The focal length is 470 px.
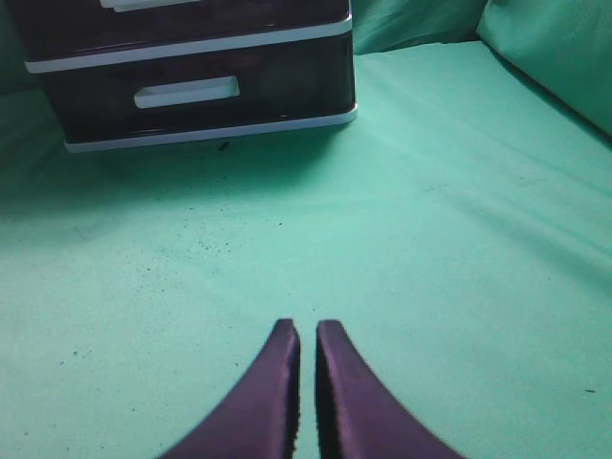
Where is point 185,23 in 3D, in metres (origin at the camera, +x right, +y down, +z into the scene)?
(-0.113, -0.174, 0.434)

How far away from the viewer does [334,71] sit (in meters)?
0.459

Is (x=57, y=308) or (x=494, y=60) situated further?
(x=494, y=60)

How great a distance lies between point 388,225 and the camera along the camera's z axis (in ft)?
1.127

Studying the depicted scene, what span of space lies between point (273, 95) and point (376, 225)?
0.660ft

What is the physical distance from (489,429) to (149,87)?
0.417 meters

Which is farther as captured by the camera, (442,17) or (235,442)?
(442,17)

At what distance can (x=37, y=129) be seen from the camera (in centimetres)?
59.2

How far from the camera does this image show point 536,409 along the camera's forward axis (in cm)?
22.1

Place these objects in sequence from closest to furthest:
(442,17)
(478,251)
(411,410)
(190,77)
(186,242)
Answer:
(411,410) < (478,251) < (186,242) < (190,77) < (442,17)

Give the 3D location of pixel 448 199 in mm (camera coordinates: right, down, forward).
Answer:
(107, -10, 357)

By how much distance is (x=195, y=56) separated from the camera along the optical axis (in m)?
0.454

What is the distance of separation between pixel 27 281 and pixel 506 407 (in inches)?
13.16

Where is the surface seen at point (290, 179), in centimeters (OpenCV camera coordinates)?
(-1.6, -2.9, 41.4)

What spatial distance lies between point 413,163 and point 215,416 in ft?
1.164

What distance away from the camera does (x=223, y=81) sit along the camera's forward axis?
17.83 inches

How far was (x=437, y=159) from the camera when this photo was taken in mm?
405

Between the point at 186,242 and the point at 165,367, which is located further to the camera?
the point at 186,242

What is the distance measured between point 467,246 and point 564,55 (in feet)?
0.785

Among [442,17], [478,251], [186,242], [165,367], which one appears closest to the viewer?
[165,367]

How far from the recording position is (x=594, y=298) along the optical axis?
265 mm

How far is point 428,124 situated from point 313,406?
12.14 inches

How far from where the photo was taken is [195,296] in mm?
314
